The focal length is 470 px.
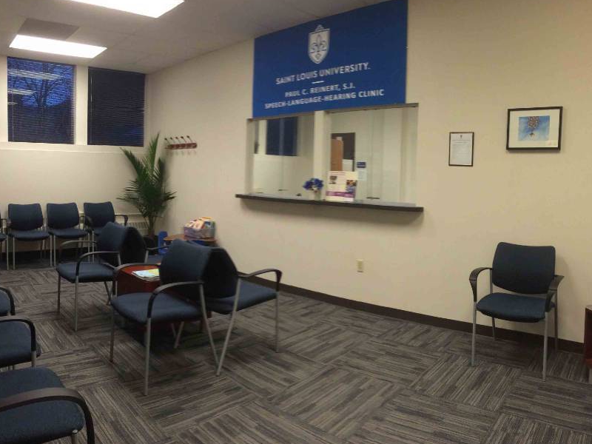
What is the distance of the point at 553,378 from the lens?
10.6 ft

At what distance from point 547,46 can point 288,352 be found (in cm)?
306

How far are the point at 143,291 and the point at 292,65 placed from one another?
2981 millimetres

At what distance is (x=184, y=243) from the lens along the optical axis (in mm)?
3344

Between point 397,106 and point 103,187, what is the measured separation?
5.02 metres

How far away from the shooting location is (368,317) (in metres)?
4.51

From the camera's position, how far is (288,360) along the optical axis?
136 inches

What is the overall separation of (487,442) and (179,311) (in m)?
1.92

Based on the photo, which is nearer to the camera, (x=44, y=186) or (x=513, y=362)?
(x=513, y=362)

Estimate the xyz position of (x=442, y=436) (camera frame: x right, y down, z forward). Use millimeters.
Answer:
(776, 1135, 2514)

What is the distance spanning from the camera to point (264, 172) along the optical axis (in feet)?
20.2

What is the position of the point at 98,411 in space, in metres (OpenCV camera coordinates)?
(-1.12, 1.08, 2.62)

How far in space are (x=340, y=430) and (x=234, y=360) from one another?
1.12 meters

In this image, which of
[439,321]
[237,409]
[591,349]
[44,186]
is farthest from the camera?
[44,186]

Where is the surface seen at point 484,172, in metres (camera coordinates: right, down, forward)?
(1.56, -0.41, 3.93)

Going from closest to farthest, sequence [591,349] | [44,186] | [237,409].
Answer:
1. [237,409]
2. [591,349]
3. [44,186]

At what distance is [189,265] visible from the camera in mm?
3201

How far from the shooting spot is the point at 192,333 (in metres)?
3.92

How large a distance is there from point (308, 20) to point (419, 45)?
1.35 m

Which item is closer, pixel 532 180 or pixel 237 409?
pixel 237 409

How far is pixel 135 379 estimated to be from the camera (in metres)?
3.05

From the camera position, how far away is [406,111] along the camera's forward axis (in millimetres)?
6391
